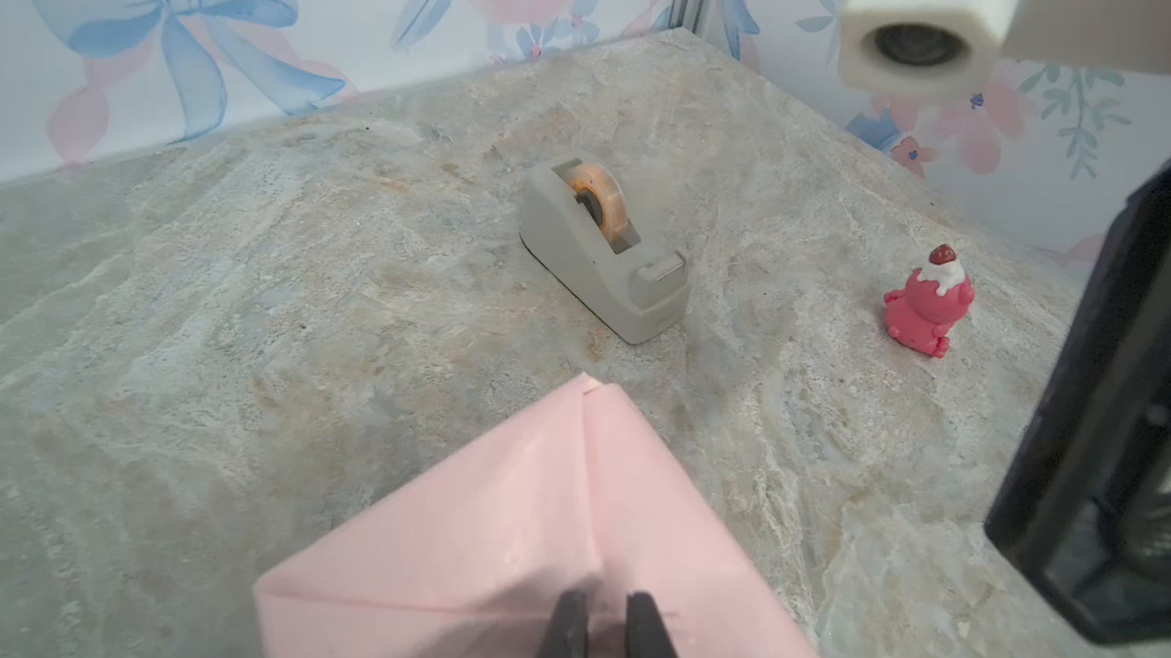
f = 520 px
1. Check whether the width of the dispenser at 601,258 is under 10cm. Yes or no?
yes
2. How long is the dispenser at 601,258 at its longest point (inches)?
4.8in
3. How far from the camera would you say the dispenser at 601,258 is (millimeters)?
299mm
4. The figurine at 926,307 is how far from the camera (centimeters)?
31.7cm
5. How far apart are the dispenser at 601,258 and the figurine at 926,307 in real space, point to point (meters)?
0.201m
